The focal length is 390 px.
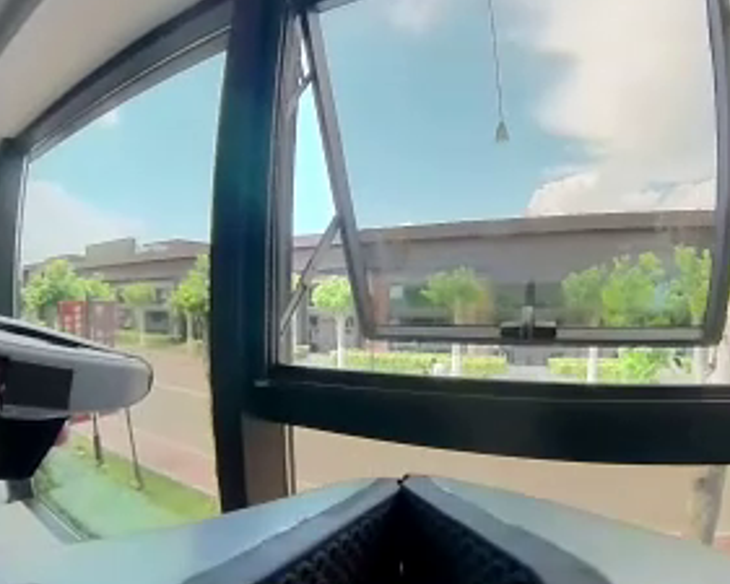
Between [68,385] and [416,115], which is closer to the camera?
[68,385]

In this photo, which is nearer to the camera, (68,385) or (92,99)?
(68,385)

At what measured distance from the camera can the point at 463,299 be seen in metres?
0.81

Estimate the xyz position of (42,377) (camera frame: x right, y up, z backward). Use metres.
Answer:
(-0.136, -0.036, -0.142)

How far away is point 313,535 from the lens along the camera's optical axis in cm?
8.0

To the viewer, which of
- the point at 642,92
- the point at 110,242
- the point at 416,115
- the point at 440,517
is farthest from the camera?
the point at 110,242

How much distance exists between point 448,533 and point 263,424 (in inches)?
26.31

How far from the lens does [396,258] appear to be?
2.806 feet

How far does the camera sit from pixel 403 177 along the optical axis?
0.79 meters

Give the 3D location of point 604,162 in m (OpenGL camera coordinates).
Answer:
(0.421, 0.233, -0.605)

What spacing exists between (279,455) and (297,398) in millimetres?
172

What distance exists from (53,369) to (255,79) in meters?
0.67

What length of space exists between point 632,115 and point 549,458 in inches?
23.06

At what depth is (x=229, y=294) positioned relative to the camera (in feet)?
2.17

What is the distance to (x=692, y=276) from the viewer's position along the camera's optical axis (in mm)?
584

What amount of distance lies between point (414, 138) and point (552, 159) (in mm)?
273

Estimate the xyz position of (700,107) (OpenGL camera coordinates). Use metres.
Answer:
(0.570, 0.321, -0.500)

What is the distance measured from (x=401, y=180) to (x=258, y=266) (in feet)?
1.11

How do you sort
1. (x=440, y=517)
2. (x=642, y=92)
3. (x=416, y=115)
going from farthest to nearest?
(x=416, y=115), (x=642, y=92), (x=440, y=517)

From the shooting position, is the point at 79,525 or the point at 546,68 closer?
the point at 546,68

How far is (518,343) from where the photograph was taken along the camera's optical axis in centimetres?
78.2

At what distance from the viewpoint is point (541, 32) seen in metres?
0.59

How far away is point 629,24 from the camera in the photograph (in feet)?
1.69
